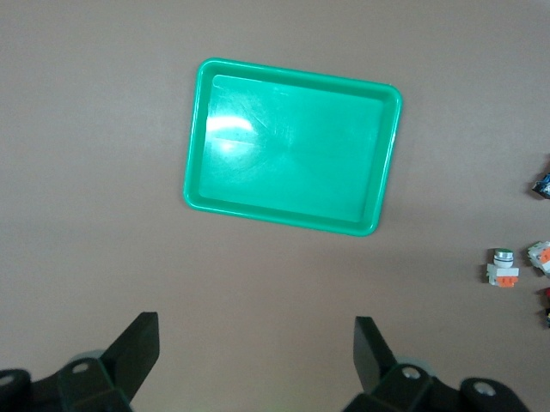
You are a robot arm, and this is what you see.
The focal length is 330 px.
Grasp planning: width of the green tray? Answer: Probably around 33.6 cm.
Please report the distance between the lens and the green tray. Answer: Roughly 57.6 cm.
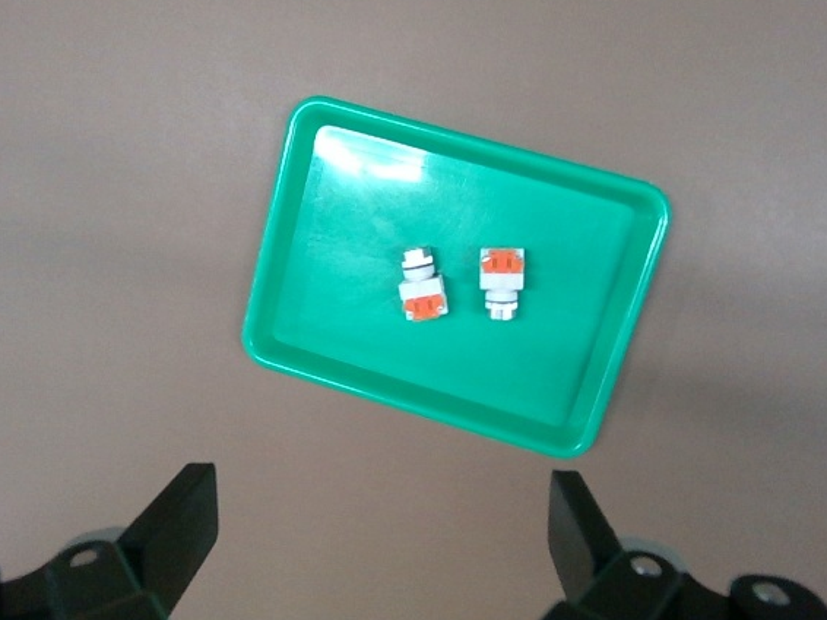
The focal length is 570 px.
Please report the distance between the lens and the green tray. Answer: Roughly 52.0 cm.
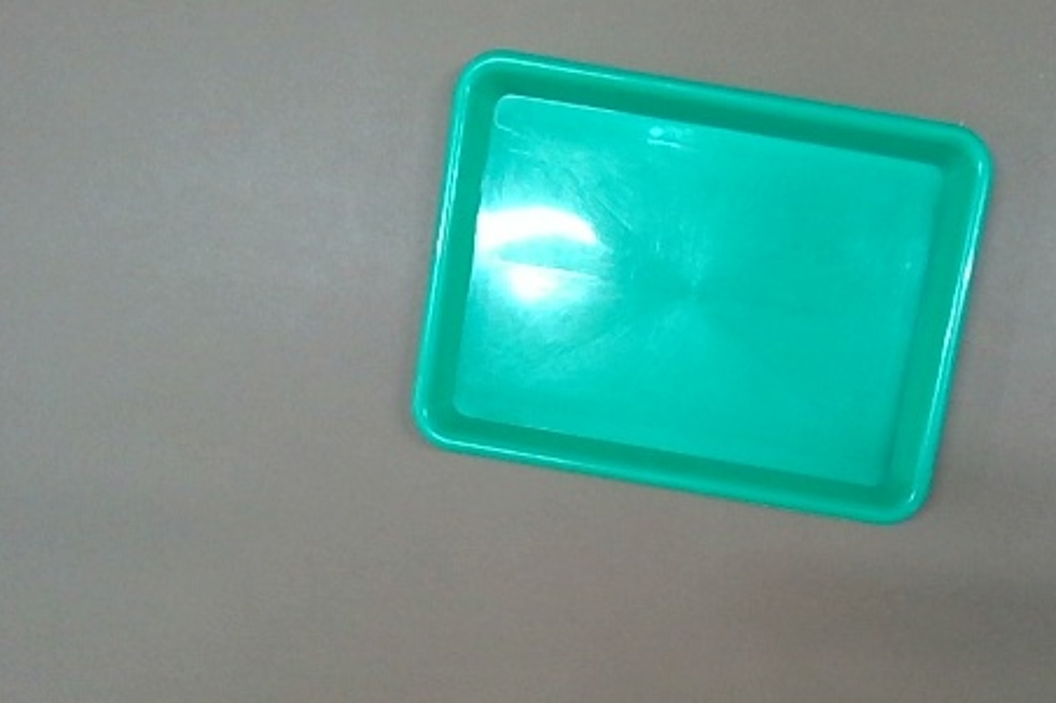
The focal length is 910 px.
Please report the distance between the lens and the green tray. Answer: Roughly 59.4 cm.
